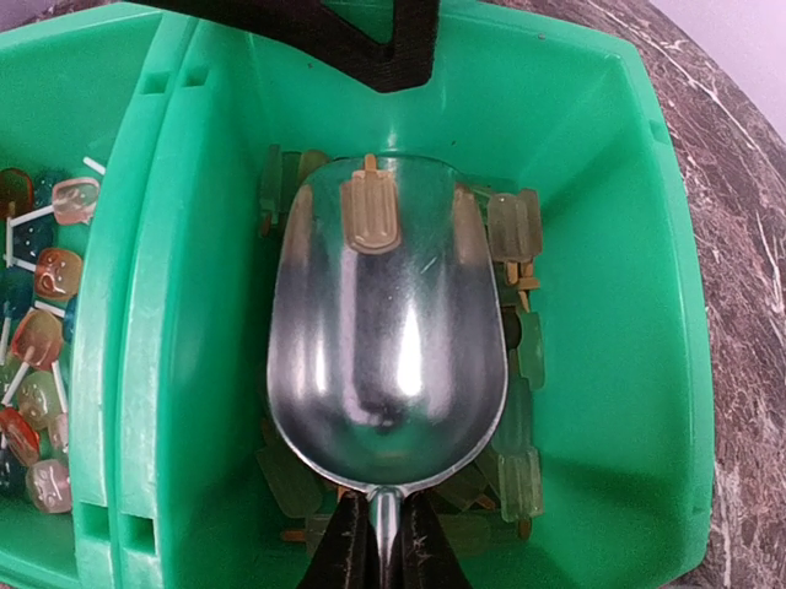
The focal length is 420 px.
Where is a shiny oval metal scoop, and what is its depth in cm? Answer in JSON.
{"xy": [388, 368], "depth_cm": 9.3}
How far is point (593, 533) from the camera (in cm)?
9.7
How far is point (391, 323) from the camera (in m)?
0.097
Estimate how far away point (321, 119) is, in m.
0.127
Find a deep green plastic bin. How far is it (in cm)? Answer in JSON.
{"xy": [538, 103], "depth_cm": 11.4}
